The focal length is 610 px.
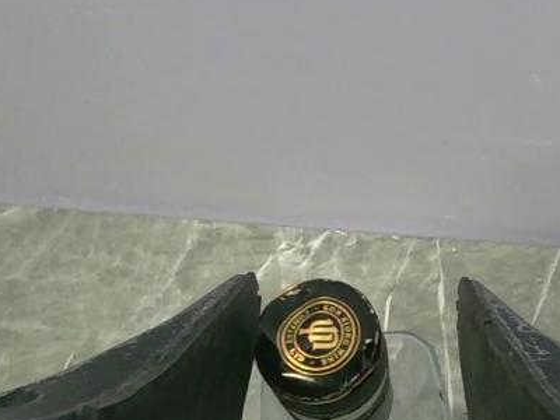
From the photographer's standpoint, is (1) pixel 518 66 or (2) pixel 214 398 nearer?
(2) pixel 214 398

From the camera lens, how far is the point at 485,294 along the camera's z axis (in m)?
0.121

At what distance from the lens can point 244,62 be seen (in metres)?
0.355

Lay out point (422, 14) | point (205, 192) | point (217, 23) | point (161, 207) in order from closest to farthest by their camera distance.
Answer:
point (422, 14) < point (217, 23) < point (205, 192) < point (161, 207)

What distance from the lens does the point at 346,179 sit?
1.394ft

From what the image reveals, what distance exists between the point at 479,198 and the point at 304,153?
0.125 m

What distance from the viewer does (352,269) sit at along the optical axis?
0.450 meters

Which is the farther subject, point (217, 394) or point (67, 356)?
point (67, 356)

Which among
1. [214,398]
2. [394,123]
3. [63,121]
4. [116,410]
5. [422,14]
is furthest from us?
[63,121]

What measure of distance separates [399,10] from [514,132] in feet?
0.356

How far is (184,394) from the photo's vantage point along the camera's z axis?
97 millimetres

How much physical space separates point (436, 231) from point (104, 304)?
256mm

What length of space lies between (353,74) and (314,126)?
5.4 cm

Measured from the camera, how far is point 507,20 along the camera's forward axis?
0.284 meters

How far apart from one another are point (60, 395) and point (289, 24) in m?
0.273

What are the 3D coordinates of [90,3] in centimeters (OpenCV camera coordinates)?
(-10.0, -11.1, 34.7)

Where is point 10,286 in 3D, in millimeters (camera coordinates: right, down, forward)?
(-205, 59, 506)

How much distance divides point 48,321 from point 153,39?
0.784ft

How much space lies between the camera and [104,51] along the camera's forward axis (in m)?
0.377

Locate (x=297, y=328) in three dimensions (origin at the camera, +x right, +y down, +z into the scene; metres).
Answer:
(0.004, 0.027, 0.137)

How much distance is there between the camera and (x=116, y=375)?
0.089 meters

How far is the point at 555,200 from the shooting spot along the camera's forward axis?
389 millimetres

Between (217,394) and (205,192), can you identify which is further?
(205,192)
